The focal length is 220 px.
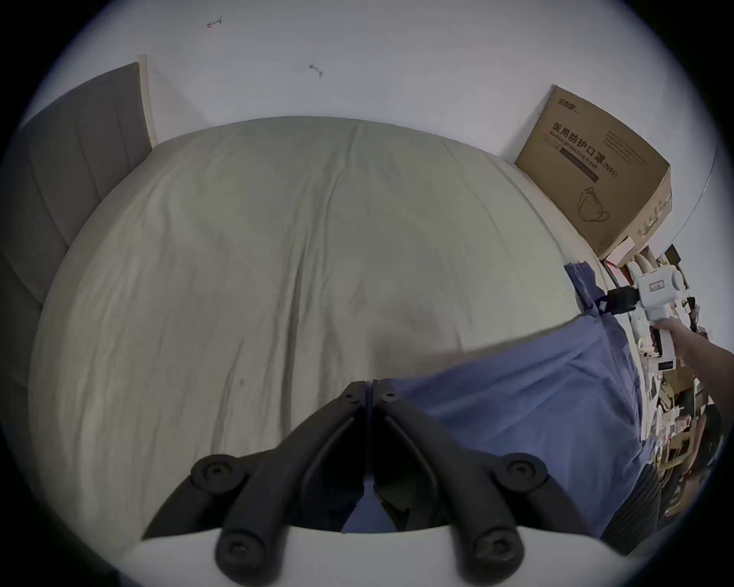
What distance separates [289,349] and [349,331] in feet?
0.16

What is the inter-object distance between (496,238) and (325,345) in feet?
0.97

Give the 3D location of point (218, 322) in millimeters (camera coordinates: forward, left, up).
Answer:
(154, 125, -24)

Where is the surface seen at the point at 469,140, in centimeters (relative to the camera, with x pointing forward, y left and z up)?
(67.5, -41.4, 62.4)

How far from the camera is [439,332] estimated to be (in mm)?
188

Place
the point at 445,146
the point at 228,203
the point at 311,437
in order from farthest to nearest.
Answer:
the point at 445,146
the point at 228,203
the point at 311,437

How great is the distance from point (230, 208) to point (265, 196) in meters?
0.05

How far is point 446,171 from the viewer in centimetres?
40.7

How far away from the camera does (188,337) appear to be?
14.1 cm

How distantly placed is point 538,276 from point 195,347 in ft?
1.42

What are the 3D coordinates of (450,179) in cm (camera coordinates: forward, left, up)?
(38.3, -16.9, 23.4)

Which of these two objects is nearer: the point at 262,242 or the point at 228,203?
the point at 262,242

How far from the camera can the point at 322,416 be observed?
76mm

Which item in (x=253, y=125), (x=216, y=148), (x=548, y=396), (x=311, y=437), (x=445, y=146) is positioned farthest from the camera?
(x=445, y=146)

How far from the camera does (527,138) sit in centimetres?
64.4

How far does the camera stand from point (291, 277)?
19.1cm

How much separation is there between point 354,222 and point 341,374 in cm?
17.2

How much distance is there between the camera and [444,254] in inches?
9.69

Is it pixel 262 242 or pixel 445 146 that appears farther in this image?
pixel 445 146

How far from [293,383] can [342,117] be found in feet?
2.48

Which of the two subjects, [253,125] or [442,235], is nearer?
[442,235]

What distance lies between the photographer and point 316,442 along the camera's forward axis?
0.195 feet

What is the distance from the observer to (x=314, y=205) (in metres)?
0.25
